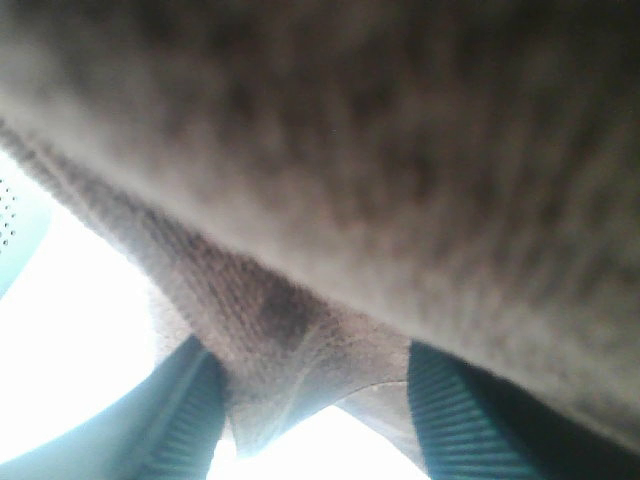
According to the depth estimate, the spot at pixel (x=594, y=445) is 0.069 meters from the camera.
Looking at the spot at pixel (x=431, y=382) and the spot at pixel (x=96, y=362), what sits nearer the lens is the spot at pixel (x=431, y=382).
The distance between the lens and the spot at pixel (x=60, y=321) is 0.413 meters.
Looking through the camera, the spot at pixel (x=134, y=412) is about 0.077 meters away.
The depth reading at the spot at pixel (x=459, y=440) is 0.087 meters.
